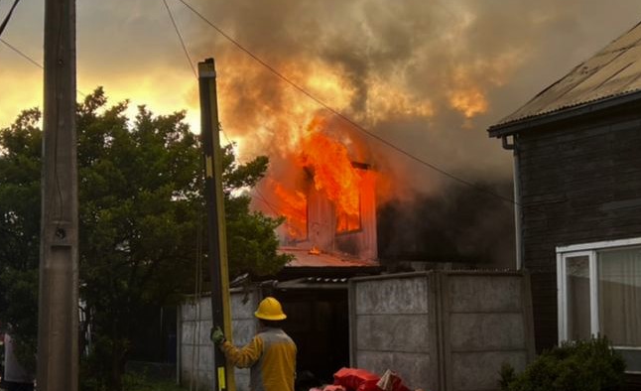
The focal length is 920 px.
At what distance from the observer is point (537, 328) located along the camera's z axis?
1336cm

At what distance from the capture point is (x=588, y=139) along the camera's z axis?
12.7 m

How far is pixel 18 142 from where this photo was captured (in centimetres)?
1183

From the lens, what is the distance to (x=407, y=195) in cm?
2396

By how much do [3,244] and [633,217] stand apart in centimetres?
792

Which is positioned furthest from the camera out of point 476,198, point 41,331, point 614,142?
point 476,198

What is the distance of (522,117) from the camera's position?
1343 cm

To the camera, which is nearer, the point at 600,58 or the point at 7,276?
the point at 7,276

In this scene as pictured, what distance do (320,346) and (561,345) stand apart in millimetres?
8575

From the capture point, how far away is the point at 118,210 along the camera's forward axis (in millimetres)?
10222

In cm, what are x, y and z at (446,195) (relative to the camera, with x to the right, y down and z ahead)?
(324, 1, 2390)

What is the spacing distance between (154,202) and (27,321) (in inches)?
82.4

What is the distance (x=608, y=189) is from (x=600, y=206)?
0.87ft

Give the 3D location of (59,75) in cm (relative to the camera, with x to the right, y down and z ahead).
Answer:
(-257, -117, 892)

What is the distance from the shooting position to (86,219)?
10.5 m

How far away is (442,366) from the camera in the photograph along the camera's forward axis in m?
12.7

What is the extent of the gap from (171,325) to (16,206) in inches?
537

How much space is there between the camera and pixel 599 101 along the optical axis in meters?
12.2

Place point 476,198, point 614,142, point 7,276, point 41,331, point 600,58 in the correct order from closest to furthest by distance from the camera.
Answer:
point 41,331 → point 7,276 → point 614,142 → point 600,58 → point 476,198

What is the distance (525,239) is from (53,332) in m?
7.52

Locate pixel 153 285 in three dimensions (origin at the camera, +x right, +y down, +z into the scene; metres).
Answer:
(-2.03, 1.09, 11.08)

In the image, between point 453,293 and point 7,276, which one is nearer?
point 7,276
